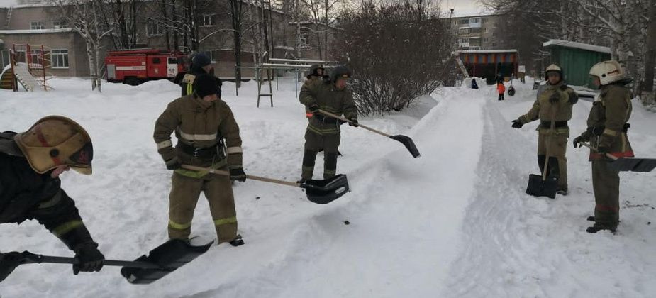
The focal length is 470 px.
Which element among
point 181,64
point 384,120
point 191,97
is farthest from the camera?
point 181,64

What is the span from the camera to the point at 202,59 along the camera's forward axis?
538 centimetres

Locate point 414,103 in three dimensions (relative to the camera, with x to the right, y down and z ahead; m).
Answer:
(2.76, -1.43, 14.86)

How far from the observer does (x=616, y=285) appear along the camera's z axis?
3516 mm

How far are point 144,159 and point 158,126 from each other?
3568mm

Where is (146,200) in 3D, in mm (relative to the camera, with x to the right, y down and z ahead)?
(-2148, 608, 5520)

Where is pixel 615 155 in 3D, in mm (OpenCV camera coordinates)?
(2903, 61, 4703)

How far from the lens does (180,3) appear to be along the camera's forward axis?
29.3 meters

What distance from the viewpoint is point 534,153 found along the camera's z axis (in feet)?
29.1

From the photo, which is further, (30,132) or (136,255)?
(136,255)

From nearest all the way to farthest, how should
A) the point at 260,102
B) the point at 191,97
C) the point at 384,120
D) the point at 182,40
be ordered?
the point at 191,97
the point at 384,120
the point at 260,102
the point at 182,40

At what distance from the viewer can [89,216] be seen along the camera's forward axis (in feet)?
16.2

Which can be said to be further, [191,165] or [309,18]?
[309,18]

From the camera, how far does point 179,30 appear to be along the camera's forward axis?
26469mm

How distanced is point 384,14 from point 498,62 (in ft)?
65.0

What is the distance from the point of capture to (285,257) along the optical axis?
343cm

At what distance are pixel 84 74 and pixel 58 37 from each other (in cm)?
310

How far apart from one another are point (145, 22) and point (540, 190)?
30259 mm

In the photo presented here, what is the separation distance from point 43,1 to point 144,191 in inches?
1625

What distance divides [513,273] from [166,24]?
2632 cm

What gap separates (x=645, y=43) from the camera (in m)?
14.7

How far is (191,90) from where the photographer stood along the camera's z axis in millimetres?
5574

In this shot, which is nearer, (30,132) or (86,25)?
(30,132)
